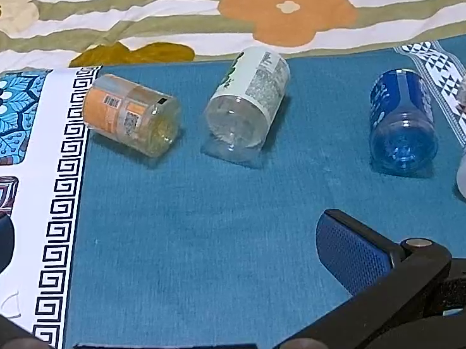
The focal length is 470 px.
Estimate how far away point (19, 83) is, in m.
0.539
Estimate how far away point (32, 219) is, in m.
0.391
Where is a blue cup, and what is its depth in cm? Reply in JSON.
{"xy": [403, 121], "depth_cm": 36.6}
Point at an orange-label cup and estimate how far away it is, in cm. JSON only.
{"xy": [134, 115], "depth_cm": 41.3}
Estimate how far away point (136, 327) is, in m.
0.311
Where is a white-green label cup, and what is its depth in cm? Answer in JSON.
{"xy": [248, 102], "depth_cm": 40.4}
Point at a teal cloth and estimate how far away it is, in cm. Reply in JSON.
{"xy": [194, 226], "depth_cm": 37.7}
